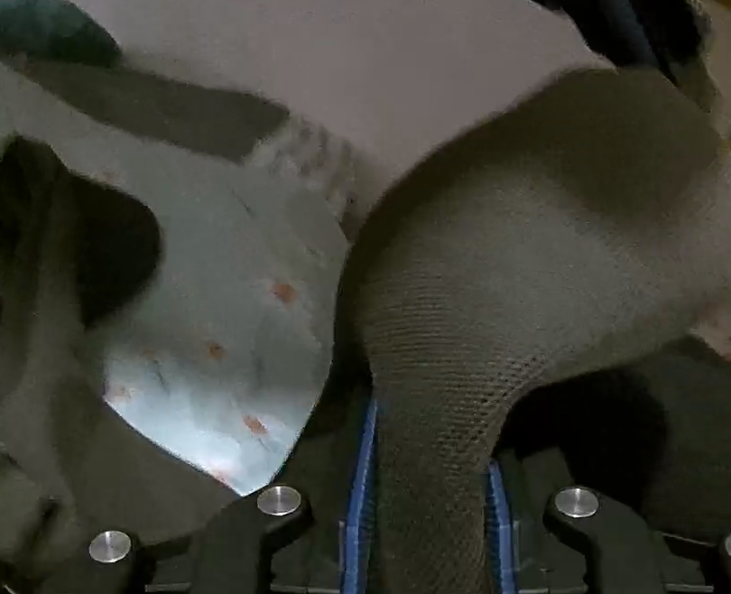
Checking the spot at pixel (293, 407) against the spot at pixel (199, 464), the farther from the camera turns out to be the spot at pixel (293, 407).
The spot at pixel (462, 44) is more remote from the camera than the spot at pixel (263, 370) by 66 centimetres.
Going straight from the spot at pixel (314, 240) to the spot at pixel (293, 407) covers 24 centimetres.
The spot at pixel (314, 240) is at a depth of 66 centimetres.
Of the spot at pixel (189, 396) and the spot at pixel (298, 83), the one with the larger depth is the spot at pixel (298, 83).
Straight-line distance, the spot at pixel (199, 464) to the spot at pixel (298, 83): 106 centimetres.
As the crow flies, the spot at pixel (189, 396) to the spot at pixel (263, 370) is 9 centimetres.
